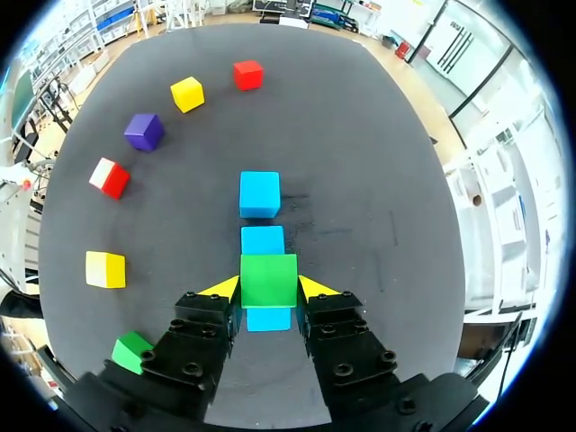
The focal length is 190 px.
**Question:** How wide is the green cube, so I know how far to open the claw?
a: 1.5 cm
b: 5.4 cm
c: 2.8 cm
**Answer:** c

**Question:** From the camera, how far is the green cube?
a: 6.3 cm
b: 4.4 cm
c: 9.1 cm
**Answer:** c

